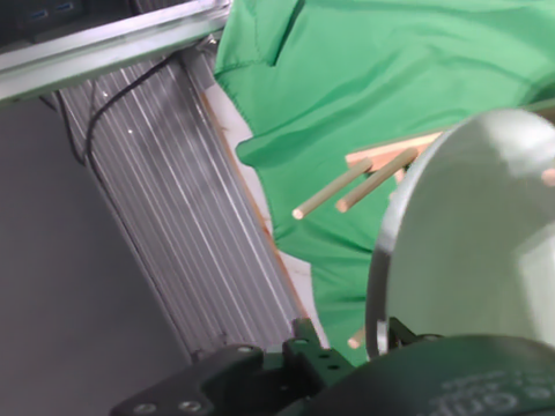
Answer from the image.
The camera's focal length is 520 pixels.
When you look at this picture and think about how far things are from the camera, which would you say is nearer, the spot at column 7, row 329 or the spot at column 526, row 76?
spot at column 526, row 76

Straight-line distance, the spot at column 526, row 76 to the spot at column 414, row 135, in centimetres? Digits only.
8.4

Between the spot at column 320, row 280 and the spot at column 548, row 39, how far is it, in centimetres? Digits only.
31.4

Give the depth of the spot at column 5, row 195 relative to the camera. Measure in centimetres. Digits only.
92.0

